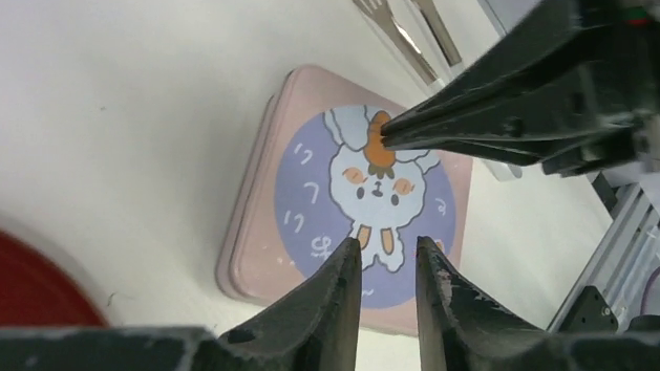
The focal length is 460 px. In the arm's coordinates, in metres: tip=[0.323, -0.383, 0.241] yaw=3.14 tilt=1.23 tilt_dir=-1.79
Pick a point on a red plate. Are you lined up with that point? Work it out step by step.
Red plate: at (7, 287)
Spot straight below the gripper: (252, 284)
Offset right in the picture ≈ -0.133 m
Offset up in the picture ≈ -0.003 m
Picture right, in the arm's axes = (cos(yaw), sin(yaw)) = (cos(3.14), sin(3.14)) = (-1.000, 0.002)
Picture up, in the arm's axes = (-sin(yaw), cos(yaw)) = (-0.002, -1.000)
Move = offset right × picture right + offset up × picture up = -0.133 × (-1.000, 0.002) + (-0.003) × (-0.002, -1.000) = (0.133, 0.003) m
Target = tip + move = (0.323, -0.383) + (0.133, 0.003) = (0.456, -0.380) m
Distance to move = √(0.133² + 0.003²) = 0.133 m
Lined up (within 0.02 m)? 0.133 ≥ 0.02, so no
